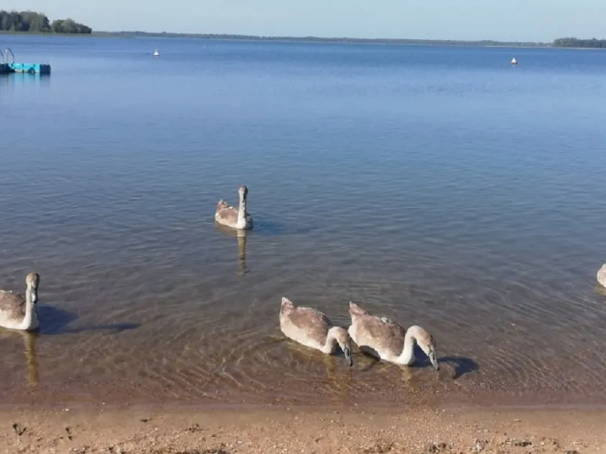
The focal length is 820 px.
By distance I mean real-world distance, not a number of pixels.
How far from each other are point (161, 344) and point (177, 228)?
22.4 feet

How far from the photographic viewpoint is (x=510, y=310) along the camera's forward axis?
1432 centimetres

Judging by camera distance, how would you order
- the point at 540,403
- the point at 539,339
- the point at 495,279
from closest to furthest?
the point at 540,403 → the point at 539,339 → the point at 495,279

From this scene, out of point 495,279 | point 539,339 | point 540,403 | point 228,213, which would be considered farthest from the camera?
point 228,213

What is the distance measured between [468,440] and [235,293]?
20.9ft

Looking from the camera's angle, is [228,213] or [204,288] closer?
[204,288]

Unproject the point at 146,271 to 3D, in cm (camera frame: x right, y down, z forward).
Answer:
(-301, 86, 1612)

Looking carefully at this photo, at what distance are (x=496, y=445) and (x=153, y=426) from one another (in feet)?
13.6

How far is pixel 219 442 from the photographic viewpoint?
969cm

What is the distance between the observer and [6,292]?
13.6 metres

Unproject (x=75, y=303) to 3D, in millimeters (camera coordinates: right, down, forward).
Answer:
(-3878, 1309, 14364)

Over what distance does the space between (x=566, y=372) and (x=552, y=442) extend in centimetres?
249

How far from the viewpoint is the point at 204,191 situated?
76.3 ft

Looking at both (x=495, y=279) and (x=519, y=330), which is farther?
(x=495, y=279)

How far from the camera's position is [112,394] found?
11119 mm

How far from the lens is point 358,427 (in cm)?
1022

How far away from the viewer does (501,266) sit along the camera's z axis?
1674 cm

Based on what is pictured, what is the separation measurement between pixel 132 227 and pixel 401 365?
928 centimetres

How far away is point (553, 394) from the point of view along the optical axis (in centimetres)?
1124

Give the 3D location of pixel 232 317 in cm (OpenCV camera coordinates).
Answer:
(-118, 151, 1392)

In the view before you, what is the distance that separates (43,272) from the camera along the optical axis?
52.2ft

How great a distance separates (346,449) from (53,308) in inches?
263

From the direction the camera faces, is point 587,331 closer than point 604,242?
Yes
